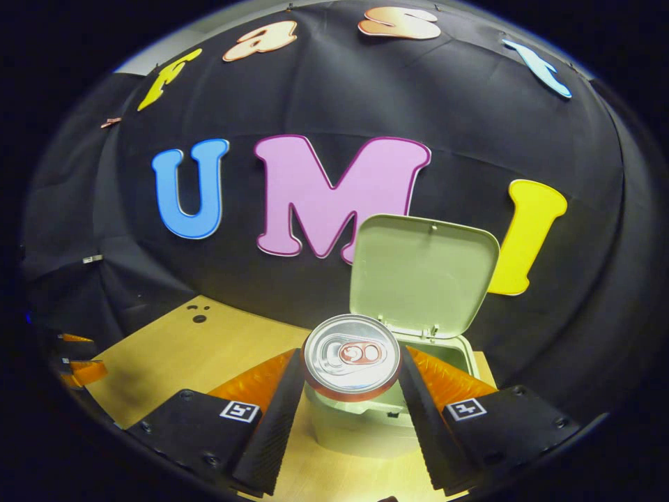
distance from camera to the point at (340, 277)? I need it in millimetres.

506

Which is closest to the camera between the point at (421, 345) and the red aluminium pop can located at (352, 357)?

red aluminium pop can located at (352, 357)

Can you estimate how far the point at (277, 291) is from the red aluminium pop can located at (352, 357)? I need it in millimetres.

513

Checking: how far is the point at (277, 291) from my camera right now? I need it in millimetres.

593

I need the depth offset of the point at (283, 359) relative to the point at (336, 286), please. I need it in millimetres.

-401

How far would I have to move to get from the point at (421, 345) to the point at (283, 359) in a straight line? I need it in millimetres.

254

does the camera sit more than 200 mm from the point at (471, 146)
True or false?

true

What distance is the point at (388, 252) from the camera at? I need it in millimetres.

279

